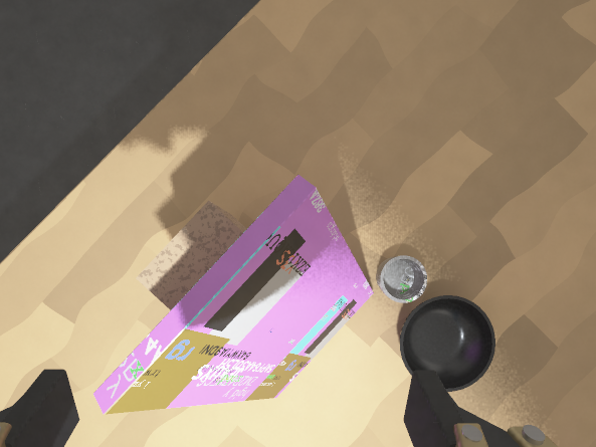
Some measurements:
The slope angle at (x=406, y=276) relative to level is 0 degrees.
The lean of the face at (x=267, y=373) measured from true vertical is 31 degrees.
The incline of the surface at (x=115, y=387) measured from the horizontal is 31 degrees.
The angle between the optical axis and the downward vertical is 6 degrees.
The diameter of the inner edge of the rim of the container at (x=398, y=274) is 4 cm.
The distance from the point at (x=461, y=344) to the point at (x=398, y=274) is 9 cm.
